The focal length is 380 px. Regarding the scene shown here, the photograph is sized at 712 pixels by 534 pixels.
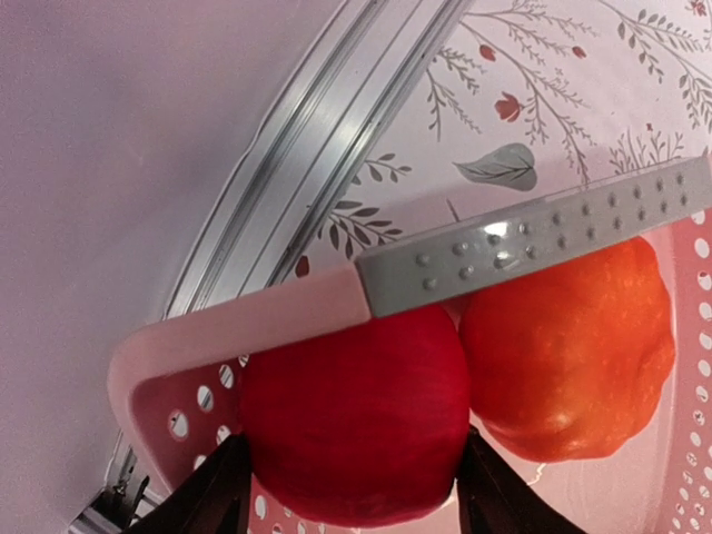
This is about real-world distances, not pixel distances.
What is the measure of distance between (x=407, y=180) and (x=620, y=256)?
0.082 meters

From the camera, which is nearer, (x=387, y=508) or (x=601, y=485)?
(x=387, y=508)

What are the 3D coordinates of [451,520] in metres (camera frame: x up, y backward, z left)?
(-0.134, -0.162, -0.051)

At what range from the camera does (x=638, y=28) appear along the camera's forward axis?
122 mm

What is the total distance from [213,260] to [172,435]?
13.0cm

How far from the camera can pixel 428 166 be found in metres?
0.141

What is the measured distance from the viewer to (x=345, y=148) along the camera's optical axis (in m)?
0.180

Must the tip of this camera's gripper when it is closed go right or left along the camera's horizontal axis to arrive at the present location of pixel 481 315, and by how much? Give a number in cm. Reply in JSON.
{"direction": "right", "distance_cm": 3.4}

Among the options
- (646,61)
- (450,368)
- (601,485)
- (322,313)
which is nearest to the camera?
(322,313)

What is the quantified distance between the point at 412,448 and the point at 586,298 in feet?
0.191

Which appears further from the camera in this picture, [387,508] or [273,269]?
[273,269]

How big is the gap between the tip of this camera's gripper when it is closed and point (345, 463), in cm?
1.6

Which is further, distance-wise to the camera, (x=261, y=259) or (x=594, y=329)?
(x=261, y=259)

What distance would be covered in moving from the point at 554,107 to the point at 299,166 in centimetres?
12.4

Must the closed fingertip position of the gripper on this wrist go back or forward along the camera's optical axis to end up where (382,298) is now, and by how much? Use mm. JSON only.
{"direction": "back", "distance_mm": 30}

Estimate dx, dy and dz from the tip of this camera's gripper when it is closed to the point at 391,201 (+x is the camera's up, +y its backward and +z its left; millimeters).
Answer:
(75, -50, -15)

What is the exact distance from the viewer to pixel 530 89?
0.133 metres

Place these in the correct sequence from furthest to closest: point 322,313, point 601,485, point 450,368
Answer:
point 601,485, point 450,368, point 322,313

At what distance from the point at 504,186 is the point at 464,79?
0.150 feet

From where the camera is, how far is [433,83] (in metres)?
0.136

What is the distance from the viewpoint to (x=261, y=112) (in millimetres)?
184

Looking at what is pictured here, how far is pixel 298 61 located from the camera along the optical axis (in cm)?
18.1

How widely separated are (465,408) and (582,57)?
151 mm

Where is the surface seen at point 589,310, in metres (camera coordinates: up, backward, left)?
(-0.013, -0.085, -0.062)

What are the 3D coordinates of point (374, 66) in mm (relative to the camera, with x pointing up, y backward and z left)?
(91, -161, -10)

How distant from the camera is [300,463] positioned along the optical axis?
81 mm

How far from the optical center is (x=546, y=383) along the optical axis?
0.276ft
